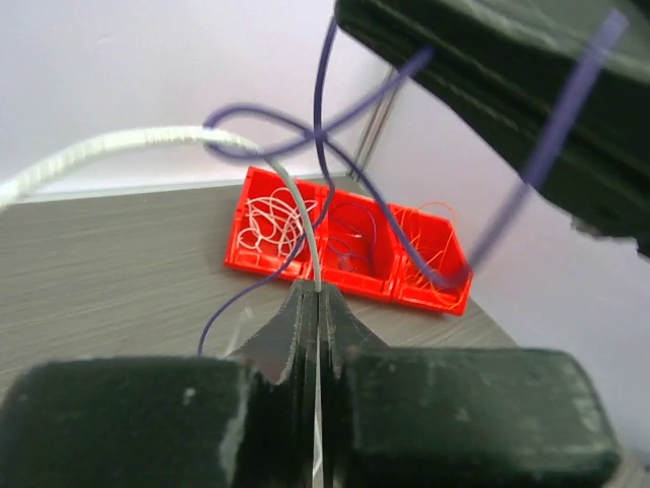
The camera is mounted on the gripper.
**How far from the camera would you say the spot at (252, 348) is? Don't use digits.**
eight centimetres

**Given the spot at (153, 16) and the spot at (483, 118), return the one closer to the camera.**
the spot at (483, 118)

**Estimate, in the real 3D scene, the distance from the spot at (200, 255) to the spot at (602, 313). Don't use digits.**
fifty-nine centimetres

